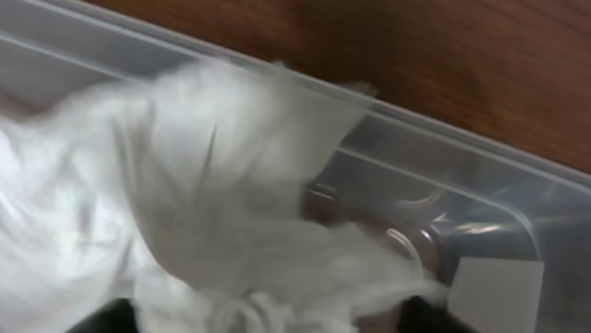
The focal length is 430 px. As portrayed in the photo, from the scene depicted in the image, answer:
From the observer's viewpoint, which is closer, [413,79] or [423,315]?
[423,315]

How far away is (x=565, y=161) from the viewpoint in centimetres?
23.7

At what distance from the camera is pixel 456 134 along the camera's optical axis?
12.2 centimetres

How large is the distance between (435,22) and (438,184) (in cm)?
12.7

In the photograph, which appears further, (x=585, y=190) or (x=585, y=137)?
(x=585, y=137)

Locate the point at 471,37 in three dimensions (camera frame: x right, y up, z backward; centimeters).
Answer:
(9.8, 7.2, -24.6)

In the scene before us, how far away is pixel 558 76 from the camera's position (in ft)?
0.813

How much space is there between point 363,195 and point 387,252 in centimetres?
2.9

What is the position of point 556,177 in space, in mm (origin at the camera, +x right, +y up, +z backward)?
(72, -3, -123)

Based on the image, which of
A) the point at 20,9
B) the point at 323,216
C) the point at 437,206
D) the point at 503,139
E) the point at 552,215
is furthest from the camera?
the point at 503,139

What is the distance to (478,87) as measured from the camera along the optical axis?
0.240m

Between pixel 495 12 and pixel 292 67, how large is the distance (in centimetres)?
12.3

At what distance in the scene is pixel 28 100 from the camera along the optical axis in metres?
0.200

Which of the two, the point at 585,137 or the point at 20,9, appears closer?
the point at 20,9

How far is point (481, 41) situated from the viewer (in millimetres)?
246

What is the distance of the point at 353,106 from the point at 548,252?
0.085 meters

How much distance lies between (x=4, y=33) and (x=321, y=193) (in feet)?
0.473

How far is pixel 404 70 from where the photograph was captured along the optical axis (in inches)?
9.29

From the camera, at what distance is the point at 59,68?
7.66 inches

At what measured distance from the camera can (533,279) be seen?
151 mm

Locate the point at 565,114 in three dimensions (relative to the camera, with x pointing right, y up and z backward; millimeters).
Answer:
(147, 28, -243)

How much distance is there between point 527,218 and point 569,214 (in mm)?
17

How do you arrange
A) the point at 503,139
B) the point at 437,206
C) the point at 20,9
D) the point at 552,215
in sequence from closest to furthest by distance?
the point at 20,9, the point at 552,215, the point at 437,206, the point at 503,139
